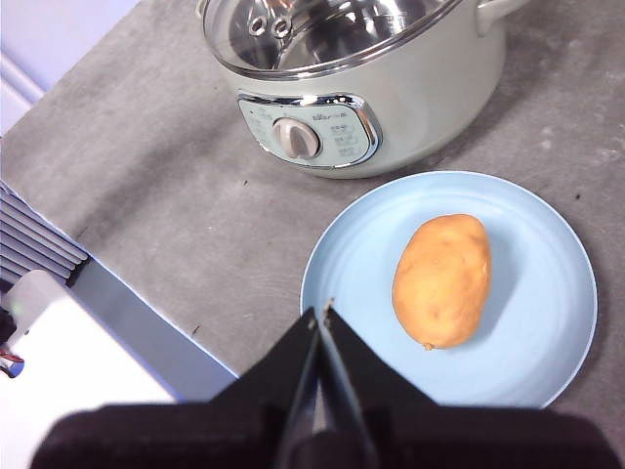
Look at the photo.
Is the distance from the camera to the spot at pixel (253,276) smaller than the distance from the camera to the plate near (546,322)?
no
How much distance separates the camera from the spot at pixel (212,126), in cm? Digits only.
53.0
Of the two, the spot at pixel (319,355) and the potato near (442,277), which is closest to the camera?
spot at pixel (319,355)
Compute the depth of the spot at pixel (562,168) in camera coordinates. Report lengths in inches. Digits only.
13.8
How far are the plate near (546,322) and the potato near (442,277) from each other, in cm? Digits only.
8.2
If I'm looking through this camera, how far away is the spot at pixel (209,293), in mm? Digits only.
406
